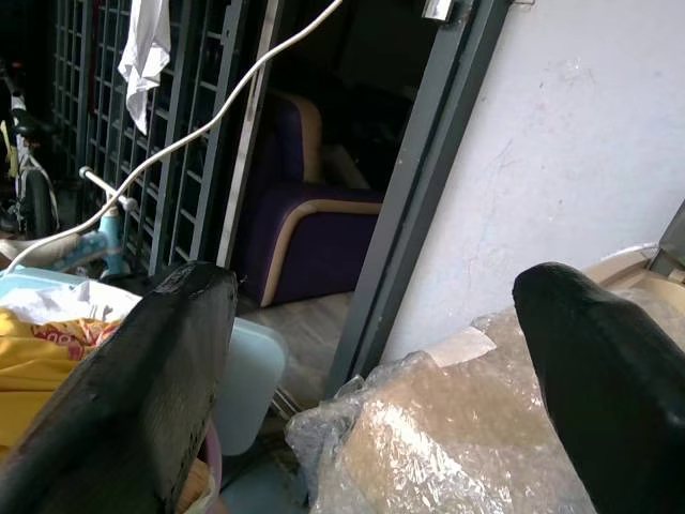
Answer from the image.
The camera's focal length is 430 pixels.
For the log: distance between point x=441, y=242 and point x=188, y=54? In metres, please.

Roughly 0.910 metres in a straight line.

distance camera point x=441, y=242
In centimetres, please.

Around 80.2 centimetres.

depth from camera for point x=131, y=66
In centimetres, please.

Roughly 126.9 centimetres.

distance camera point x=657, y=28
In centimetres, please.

Roughly 56.8 centimetres.

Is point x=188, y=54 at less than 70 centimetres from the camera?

no

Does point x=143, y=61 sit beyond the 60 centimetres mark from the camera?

yes

